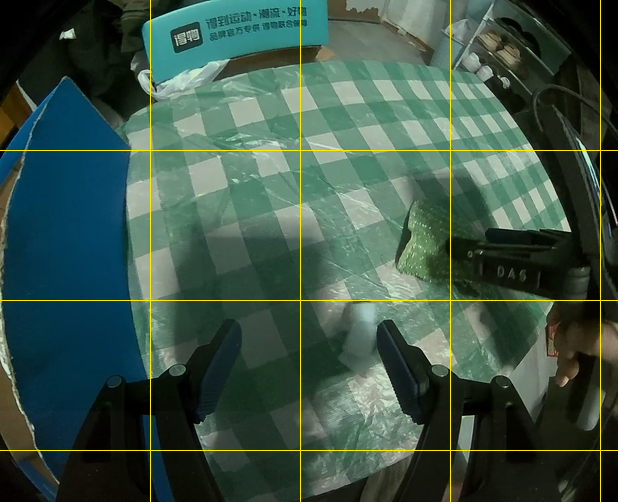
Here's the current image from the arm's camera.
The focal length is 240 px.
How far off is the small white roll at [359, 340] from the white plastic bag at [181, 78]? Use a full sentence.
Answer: The straight-line distance between the white plastic bag at [181, 78] and the small white roll at [359, 340] is 46.3 cm.
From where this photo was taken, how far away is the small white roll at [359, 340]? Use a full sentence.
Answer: Measured from the camera, the small white roll at [359, 340] is 16.2 cm away.
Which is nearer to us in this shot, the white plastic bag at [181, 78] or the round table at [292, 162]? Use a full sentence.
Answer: Measured from the camera, the closer of the white plastic bag at [181, 78] and the round table at [292, 162] is the round table.
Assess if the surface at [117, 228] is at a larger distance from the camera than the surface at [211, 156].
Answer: No.
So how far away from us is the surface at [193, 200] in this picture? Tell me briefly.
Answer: The depth at the surface at [193, 200] is 17.0 cm.
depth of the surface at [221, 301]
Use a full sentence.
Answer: The surface at [221, 301] lies at roughly 15.5 cm from the camera.
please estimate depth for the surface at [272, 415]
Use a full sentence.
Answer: The photo places the surface at [272, 415] at a depth of 13.7 cm.
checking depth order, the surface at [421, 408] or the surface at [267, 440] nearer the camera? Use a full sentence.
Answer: Of the surface at [421, 408] and the surface at [267, 440], the one in front from the camera's view is the surface at [421, 408].
